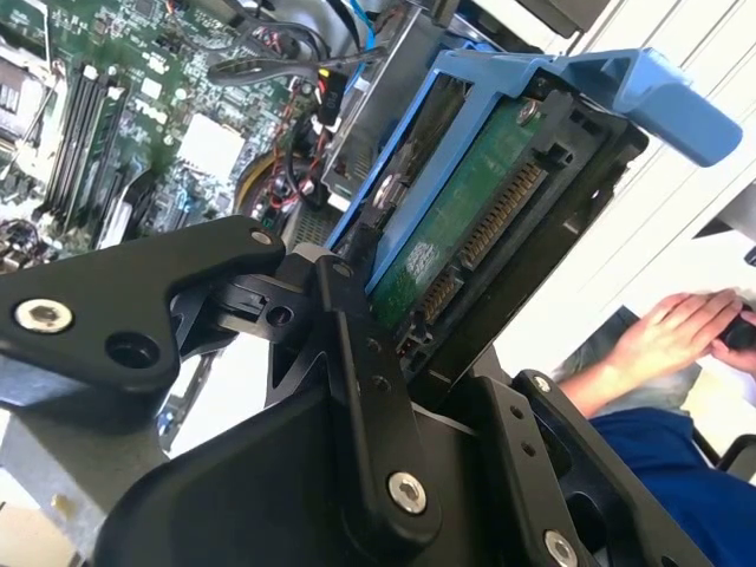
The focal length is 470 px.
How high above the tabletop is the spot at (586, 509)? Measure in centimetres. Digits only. 35.2
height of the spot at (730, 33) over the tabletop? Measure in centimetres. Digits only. 0.0
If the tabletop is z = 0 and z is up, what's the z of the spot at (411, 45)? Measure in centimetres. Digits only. 13.6
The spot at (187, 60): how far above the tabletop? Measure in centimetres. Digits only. 0.0
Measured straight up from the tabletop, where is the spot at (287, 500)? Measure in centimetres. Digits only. 37.0
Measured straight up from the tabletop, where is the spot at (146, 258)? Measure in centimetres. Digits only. 33.1
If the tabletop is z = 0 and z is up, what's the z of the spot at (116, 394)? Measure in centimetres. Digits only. 36.2
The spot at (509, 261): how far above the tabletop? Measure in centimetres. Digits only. 32.2
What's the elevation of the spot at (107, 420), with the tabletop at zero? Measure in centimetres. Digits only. 36.1
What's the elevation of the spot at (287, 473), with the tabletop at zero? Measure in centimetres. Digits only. 36.5
